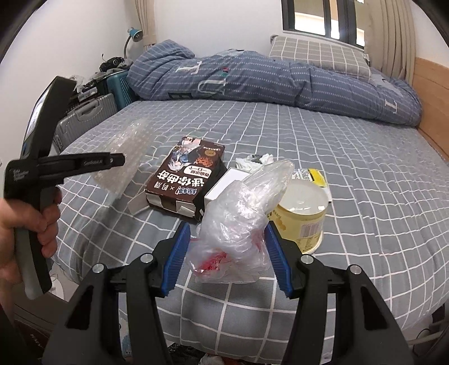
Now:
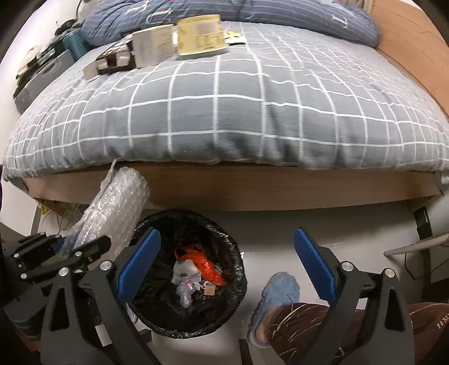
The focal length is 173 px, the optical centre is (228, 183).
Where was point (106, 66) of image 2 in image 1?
[160, 205]
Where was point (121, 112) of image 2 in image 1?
[206, 333]
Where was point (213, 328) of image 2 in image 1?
out of view
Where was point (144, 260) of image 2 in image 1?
on the gripper
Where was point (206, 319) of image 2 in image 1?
out of view
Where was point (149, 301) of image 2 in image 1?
out of view
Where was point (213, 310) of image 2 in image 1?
out of view
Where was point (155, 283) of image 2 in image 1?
out of view
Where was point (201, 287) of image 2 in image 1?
out of view
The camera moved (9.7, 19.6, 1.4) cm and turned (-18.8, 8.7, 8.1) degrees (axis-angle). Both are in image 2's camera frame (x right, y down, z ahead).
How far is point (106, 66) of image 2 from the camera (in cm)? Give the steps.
Same point in image 1: (160, 205)
Lens distortion: too large to triangulate
Depth ≈ 21.0 cm
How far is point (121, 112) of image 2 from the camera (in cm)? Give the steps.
Same point in image 1: (206, 333)
Lens distortion: too large to triangulate
Depth ≈ 16.1 cm
